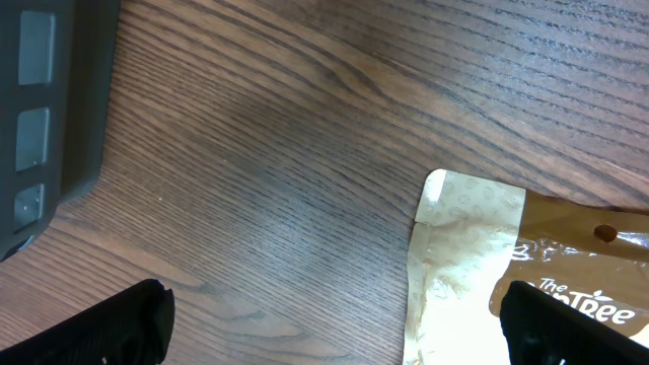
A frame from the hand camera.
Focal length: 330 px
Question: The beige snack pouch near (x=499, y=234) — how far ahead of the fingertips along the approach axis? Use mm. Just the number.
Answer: 60

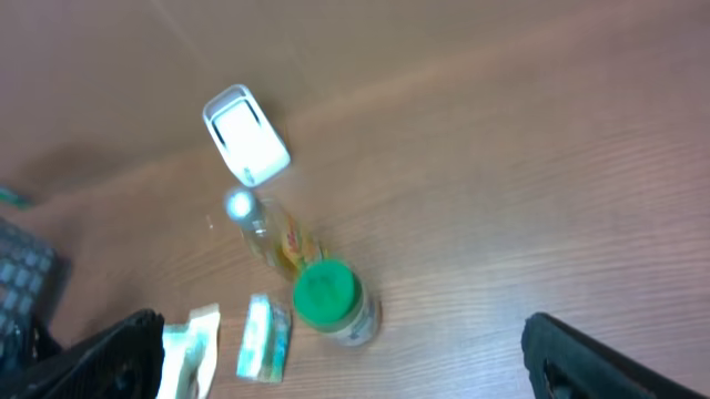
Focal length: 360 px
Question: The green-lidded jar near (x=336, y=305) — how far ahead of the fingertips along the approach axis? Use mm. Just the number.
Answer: 189

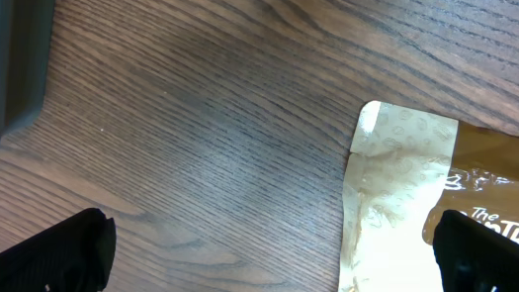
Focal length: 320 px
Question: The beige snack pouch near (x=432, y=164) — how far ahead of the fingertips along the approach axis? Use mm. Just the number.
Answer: 60

